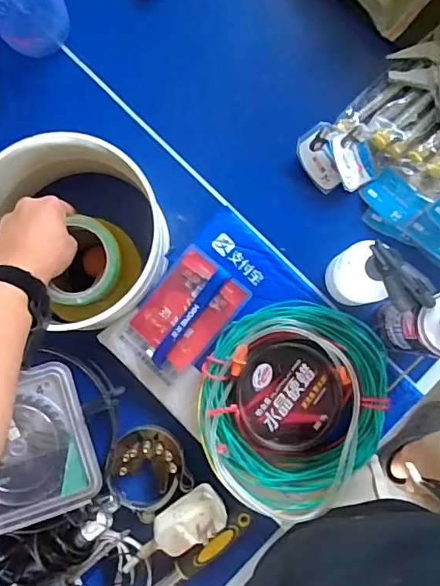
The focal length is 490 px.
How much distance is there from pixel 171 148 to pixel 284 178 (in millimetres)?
157

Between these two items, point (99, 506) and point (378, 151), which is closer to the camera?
point (99, 506)

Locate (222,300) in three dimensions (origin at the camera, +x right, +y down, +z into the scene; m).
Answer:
(0.003, 0.009, 0.586)

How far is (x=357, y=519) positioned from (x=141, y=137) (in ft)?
1.70

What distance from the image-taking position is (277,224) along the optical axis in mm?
643

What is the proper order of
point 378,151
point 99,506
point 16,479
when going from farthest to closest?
1. point 378,151
2. point 99,506
3. point 16,479

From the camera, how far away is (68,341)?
57.6cm

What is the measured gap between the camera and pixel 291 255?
25.09 inches

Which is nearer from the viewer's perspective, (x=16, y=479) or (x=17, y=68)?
(x=16, y=479)

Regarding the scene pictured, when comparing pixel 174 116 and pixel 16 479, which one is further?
pixel 174 116

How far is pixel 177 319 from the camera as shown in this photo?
59.0cm

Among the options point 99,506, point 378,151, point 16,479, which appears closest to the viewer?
point 16,479

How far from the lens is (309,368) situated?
571mm

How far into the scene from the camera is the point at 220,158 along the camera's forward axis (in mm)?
647

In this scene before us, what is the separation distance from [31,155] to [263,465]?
0.42m

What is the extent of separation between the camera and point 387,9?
2.023ft

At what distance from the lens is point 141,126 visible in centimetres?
65.6

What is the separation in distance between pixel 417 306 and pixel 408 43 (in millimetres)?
388

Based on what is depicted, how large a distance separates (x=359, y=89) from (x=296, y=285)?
10.39 inches

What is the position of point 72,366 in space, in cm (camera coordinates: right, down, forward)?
(-16.4, 8.2, 54.6)

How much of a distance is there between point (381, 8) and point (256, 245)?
1.112 feet

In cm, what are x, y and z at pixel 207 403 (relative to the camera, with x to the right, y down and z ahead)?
(-1.5, 12.6, 56.0)

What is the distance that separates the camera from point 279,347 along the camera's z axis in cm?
56.9
